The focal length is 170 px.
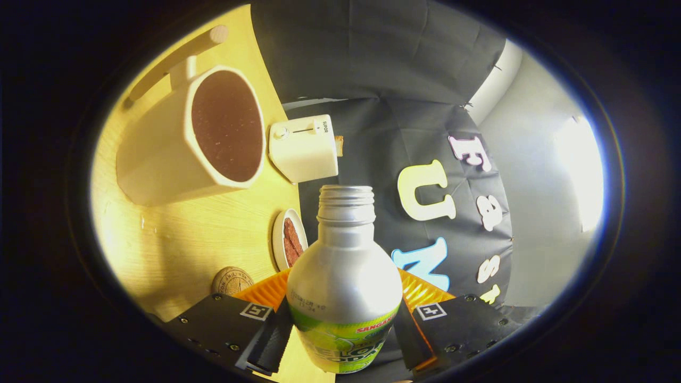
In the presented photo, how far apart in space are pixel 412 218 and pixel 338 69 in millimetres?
831

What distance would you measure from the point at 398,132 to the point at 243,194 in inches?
30.26

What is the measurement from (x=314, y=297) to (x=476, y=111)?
160.0 cm

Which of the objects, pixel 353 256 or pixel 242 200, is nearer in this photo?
pixel 353 256

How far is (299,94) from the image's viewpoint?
699 mm

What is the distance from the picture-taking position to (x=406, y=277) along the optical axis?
10.6 cm

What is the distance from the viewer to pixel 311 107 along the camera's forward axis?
782 mm

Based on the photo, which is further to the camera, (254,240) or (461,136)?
(461,136)

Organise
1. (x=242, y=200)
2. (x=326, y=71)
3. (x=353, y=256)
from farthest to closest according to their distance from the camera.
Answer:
1. (x=326, y=71)
2. (x=242, y=200)
3. (x=353, y=256)

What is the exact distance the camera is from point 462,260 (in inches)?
26.16

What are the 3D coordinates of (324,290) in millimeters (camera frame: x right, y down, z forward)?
(-9, 49, 70)

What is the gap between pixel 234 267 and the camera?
171 millimetres

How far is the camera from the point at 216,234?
0.532 feet

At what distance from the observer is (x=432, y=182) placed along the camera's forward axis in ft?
2.394

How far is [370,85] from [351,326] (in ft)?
3.191

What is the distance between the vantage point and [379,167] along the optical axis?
72.8 cm

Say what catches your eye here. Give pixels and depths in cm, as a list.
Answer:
- light wooden table (202, 239): 13.6 cm
- white toaster (304, 149): 33.5 cm

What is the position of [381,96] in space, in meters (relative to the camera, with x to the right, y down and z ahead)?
(0.205, -0.640, 0.786)
